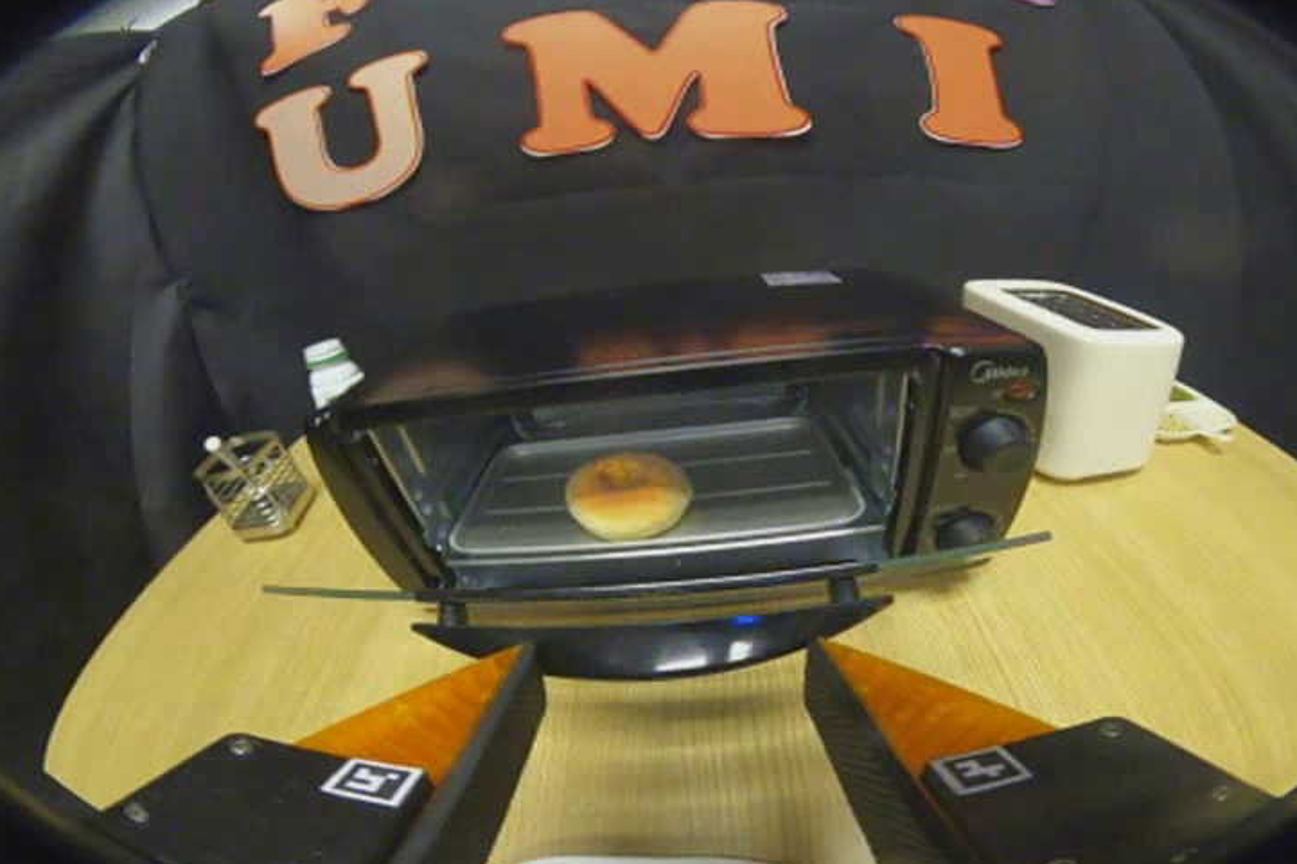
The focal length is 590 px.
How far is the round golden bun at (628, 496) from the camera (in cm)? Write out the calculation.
True size ≈ 7.0 cm
Endpoints: (566, 496), (690, 496)
Size in pixels = 690 - 566 = 124 px
Distance from the camera = focal length × true size / size in pixels = 590 × 7.0 / 124 = 33.3 cm
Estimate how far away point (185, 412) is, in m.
0.78
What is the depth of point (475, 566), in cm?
32.6
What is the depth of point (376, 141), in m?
0.58
